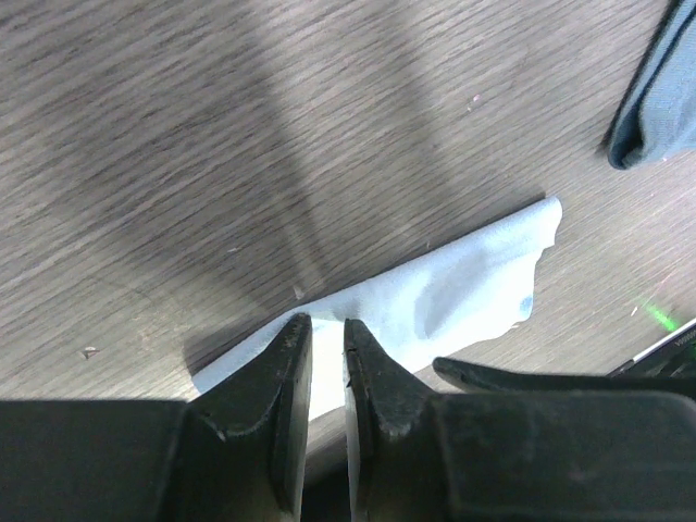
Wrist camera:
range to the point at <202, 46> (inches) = 3.3
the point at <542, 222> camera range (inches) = 6.6
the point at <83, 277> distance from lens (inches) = 4.0
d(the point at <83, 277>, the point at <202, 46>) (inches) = 2.2
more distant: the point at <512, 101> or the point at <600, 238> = point at <600, 238>
